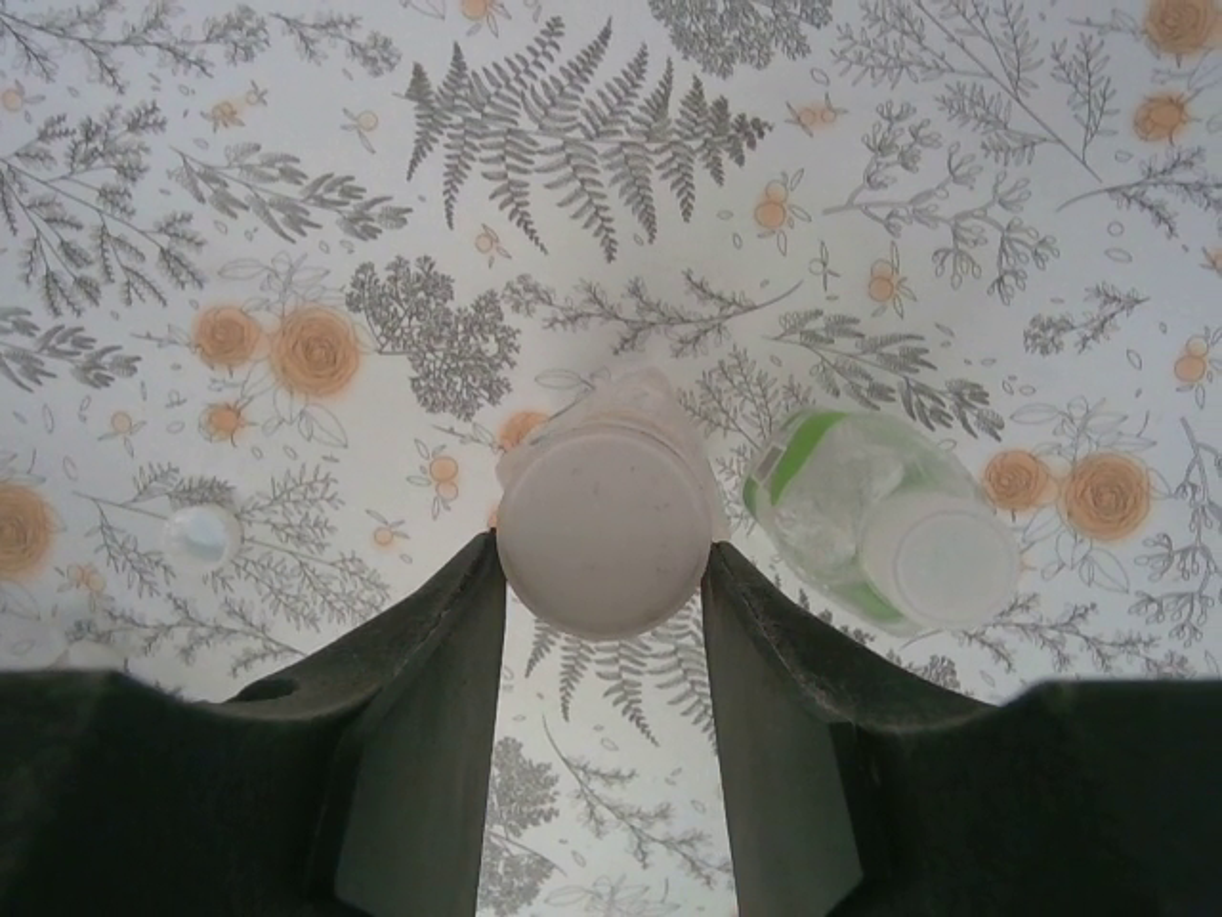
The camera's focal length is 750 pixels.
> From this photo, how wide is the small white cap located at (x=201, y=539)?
I'd say 34 mm.
